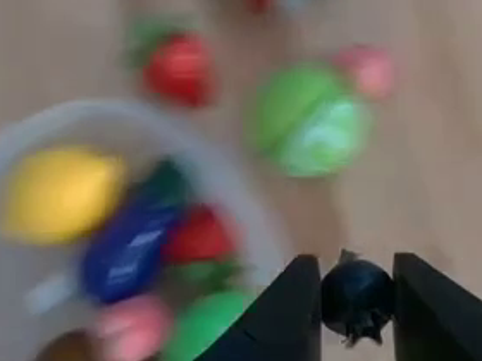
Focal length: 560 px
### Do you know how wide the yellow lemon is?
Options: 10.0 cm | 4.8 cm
4.8 cm

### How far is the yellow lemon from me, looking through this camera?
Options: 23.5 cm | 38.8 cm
23.5 cm

